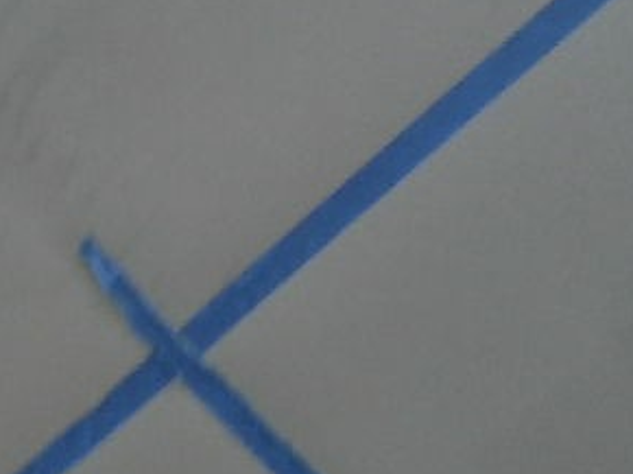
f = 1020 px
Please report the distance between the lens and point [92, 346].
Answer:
The camera is 267 mm from point [92, 346].
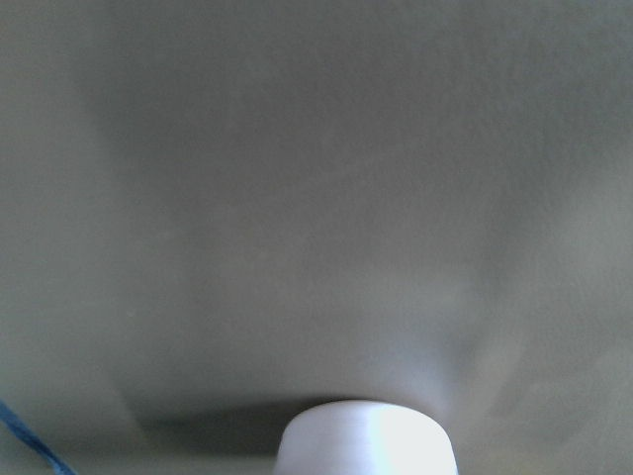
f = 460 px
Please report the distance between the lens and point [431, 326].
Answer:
The camera is 116 mm from point [431, 326].
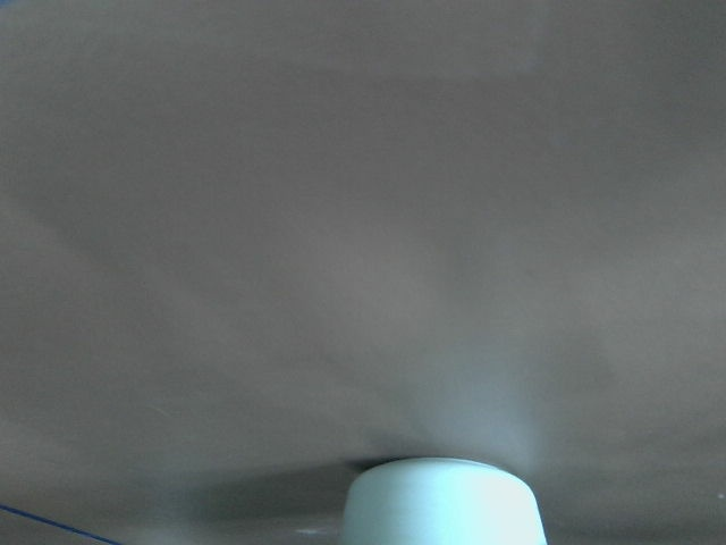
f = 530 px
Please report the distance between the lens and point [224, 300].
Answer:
The camera is 92 mm from point [224, 300].
